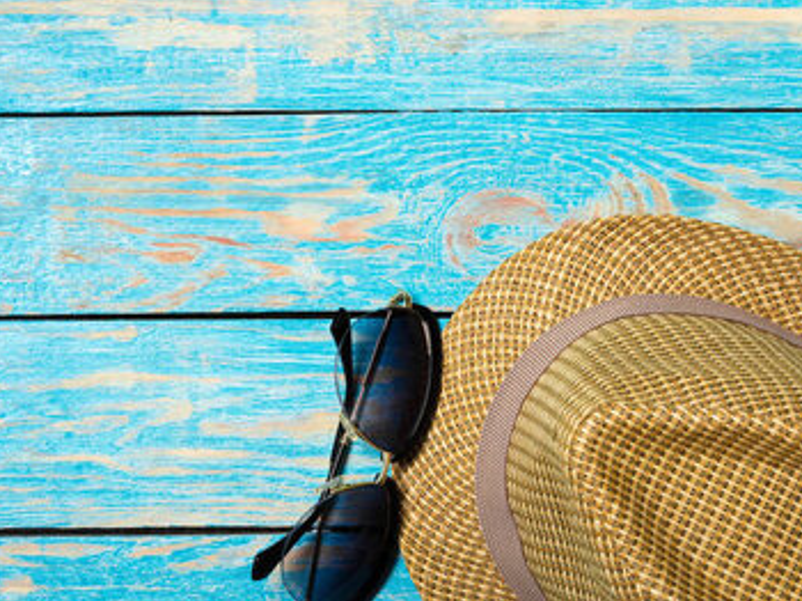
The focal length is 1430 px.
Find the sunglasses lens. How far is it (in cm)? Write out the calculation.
Location: (386, 377)
Opposite edges: (386, 317), (386, 450)
Apparent size = 450 - 317 = 133 px
Real size ~ 5.5 cm
Distance = focal length * real size / apparent size = 1430 * 5.5 / 133 = 59.1 cm
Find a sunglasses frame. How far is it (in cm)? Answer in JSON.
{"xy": [344, 455], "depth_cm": 61.1}
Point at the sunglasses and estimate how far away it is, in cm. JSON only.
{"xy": [381, 423], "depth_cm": 58.5}
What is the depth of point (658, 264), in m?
0.555
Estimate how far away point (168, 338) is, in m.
0.621
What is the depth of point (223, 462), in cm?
61.7
